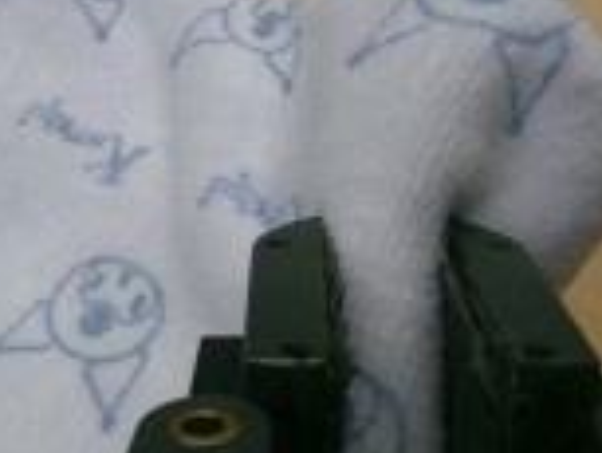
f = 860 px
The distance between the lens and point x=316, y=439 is 0.07 m.
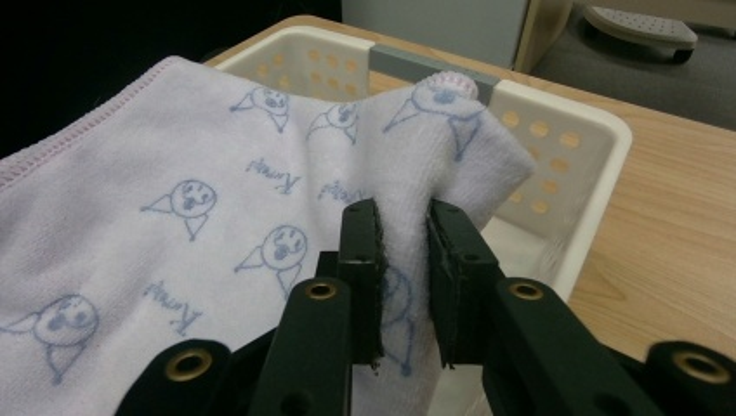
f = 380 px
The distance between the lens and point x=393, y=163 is 0.11 m.
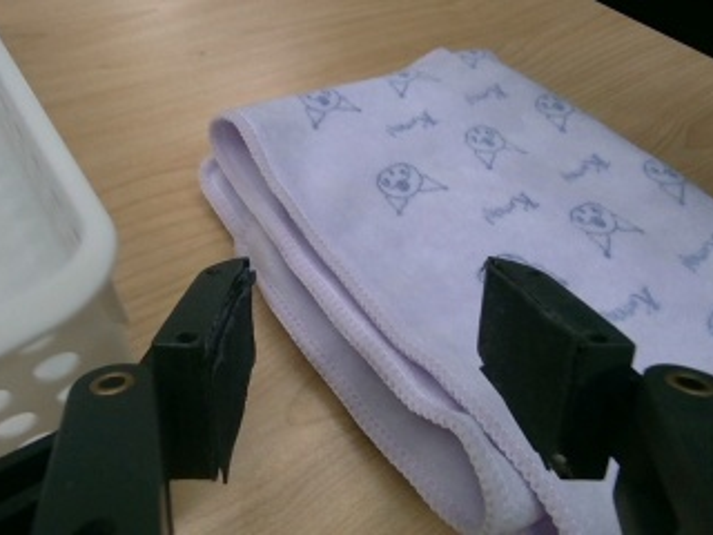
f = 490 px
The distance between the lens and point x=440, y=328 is 0.16 m.
